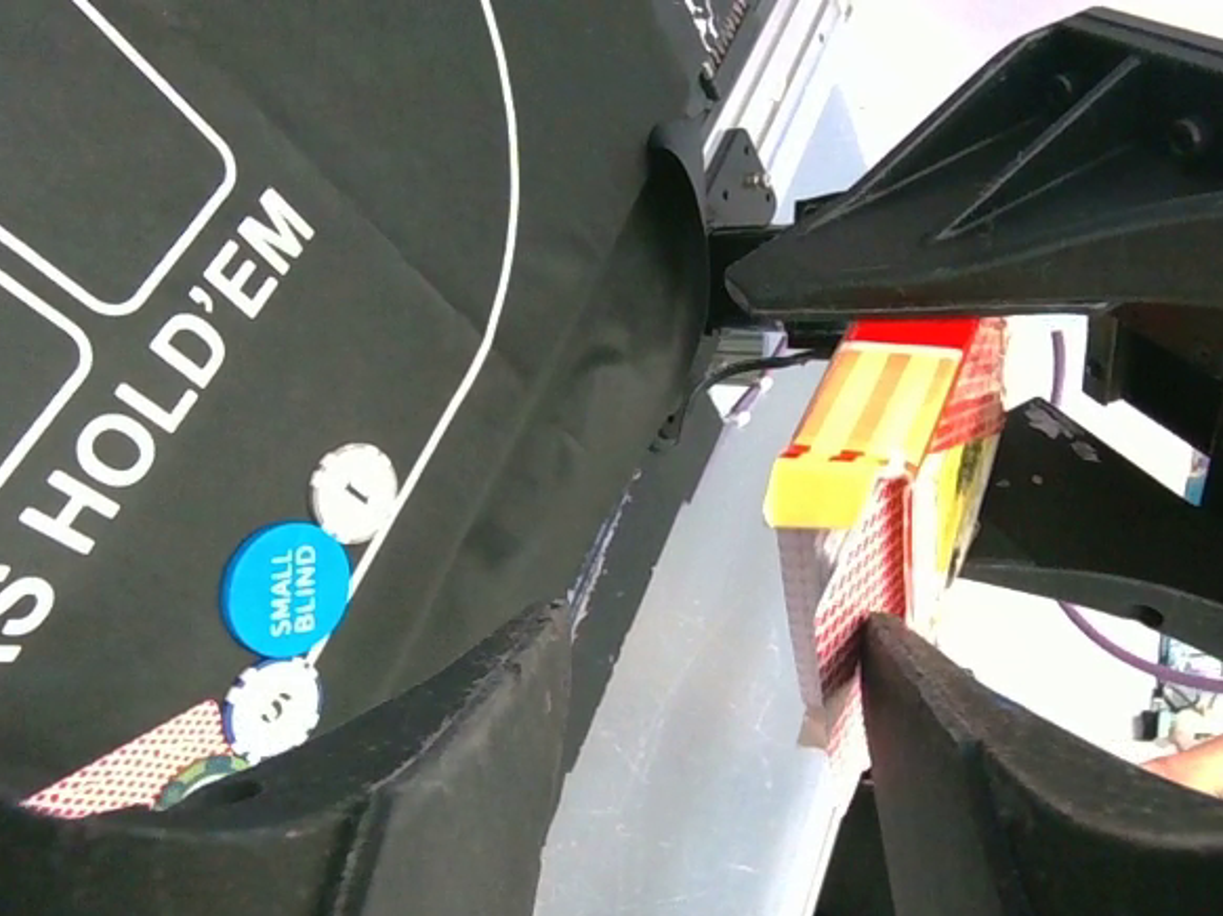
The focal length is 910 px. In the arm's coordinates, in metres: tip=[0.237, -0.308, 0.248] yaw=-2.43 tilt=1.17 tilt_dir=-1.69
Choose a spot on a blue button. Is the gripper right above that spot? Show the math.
Blue button: at (284, 587)
Going straight down, the gripper lands at: (22, 491)
Offset right in the picture ≈ 0.077 m
Offset up in the picture ≈ -0.048 m
Picture right, in the arm's axes = (cos(yaw), sin(yaw)) = (cos(-2.43), sin(-2.43)) = (-0.757, -0.653)
Picture up, in the arm's axes = (-sin(yaw), cos(yaw)) = (0.653, -0.757)
Move = offset right × picture right + offset up × picture up = 0.077 × (-0.757, -0.653) + (-0.048) × (0.653, -0.757) = (-0.090, -0.014) m
Goal = tip + move = (0.237, -0.308) + (-0.090, -0.014) = (0.147, -0.322) m
Length of the move = √((-0.090)² + (-0.014)²) = 0.091 m
Lined up (within 0.02 m)? 0.091 ≥ 0.02, so no
